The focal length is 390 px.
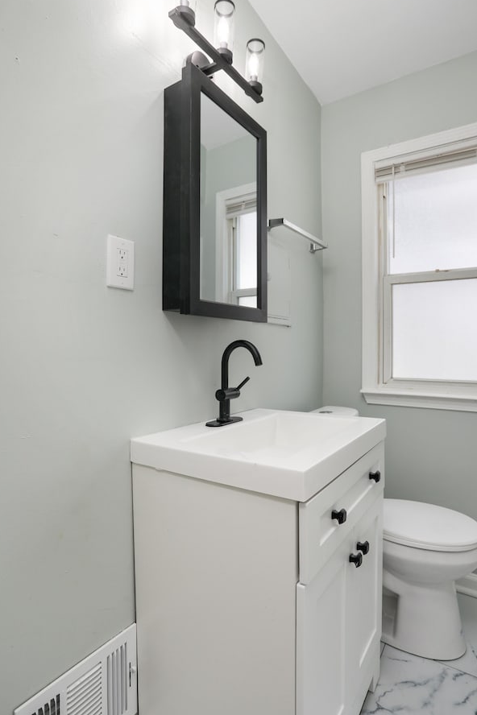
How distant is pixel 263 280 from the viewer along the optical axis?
143 cm

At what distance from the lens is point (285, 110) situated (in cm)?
184

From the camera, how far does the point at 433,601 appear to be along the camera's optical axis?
4.61 feet

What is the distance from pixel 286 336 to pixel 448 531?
39.4 inches

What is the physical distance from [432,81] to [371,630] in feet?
7.72

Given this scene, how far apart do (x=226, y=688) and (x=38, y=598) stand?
0.44m

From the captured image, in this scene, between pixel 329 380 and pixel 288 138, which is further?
pixel 329 380

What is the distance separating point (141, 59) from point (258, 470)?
1.10 metres

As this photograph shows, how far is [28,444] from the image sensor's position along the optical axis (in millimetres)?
800

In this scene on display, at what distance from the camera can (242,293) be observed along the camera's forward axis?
1343 millimetres

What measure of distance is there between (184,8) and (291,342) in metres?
1.25

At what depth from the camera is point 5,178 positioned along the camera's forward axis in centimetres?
76

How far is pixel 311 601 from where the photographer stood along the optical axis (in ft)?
2.53

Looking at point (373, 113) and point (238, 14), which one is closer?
point (238, 14)

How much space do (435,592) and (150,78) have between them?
191cm

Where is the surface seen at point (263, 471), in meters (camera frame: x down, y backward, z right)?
(0.22, -0.77, 0.05)

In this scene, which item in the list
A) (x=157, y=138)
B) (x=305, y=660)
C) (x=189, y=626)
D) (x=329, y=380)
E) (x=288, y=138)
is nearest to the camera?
(x=305, y=660)

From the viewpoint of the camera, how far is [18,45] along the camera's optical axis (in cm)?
79

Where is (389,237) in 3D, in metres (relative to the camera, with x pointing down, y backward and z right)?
(-0.63, -2.06, 0.80)

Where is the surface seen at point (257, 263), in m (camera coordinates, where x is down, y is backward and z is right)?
(-0.34, -1.42, 0.07)

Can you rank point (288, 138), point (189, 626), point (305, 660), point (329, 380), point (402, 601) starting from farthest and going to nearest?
point (329, 380) → point (288, 138) → point (402, 601) → point (189, 626) → point (305, 660)

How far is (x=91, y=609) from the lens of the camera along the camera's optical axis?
0.92 meters

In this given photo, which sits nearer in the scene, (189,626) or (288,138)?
(189,626)
